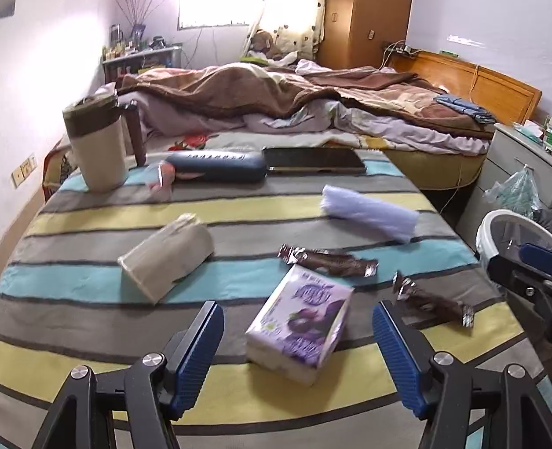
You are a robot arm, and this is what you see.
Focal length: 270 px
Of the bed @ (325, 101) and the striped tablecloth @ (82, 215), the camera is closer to the striped tablecloth.
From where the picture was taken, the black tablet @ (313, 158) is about 410 mm away.
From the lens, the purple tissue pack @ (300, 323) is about 161 mm away.
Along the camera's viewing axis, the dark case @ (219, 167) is 350 mm out.
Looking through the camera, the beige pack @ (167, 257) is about 210 mm away.
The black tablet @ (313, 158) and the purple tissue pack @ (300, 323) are 302 mm apart.
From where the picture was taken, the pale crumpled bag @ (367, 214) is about 278 mm away.
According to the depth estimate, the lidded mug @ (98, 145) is 292 mm from the camera.
